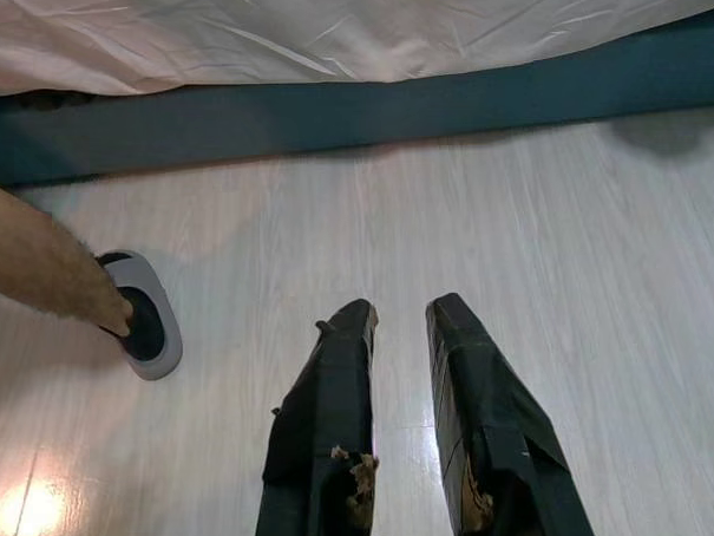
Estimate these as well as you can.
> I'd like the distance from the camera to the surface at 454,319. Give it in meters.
0.09
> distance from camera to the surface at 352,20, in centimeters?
61
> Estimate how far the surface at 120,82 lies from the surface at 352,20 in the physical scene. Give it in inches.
14
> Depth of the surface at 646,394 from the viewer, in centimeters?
68
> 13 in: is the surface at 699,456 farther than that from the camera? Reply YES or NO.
YES
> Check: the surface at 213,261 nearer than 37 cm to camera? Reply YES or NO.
NO
